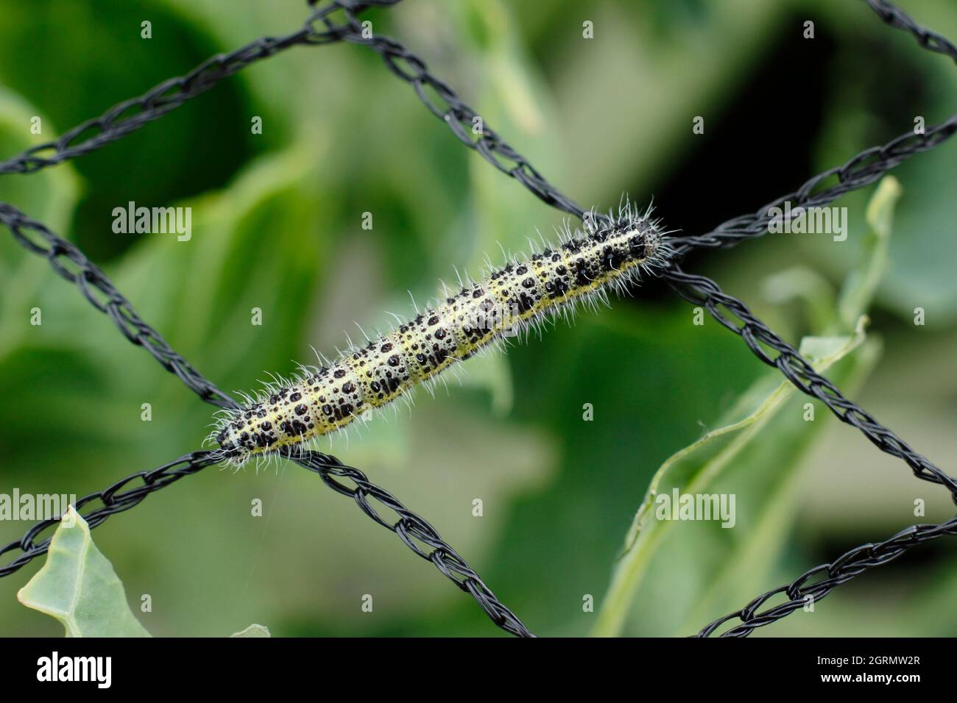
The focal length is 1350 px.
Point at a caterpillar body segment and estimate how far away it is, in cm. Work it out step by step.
Location: (443, 339)
Endpoints: (221, 449), (657, 228)
Apparent size = √((657 - 221)² + (449 - 228)²) = 489 px
Actual size ≈ 3.9 cm
Distance from the camera = focal length × actual size / apparent size = 1350 × 3.9 / 489 = 10.8 cm
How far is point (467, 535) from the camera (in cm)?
12.4
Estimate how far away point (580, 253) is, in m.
0.11
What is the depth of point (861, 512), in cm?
12.6
